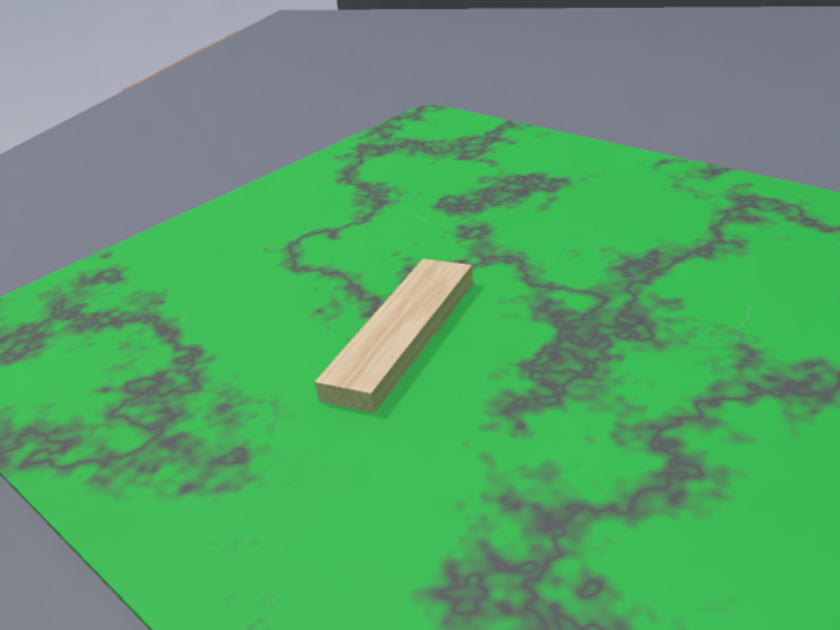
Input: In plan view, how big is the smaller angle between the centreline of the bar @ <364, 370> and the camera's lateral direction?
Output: About 65 degrees.
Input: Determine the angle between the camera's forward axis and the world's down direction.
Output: About 58 degrees.
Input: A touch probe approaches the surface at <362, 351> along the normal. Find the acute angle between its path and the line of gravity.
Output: About 0 degrees.
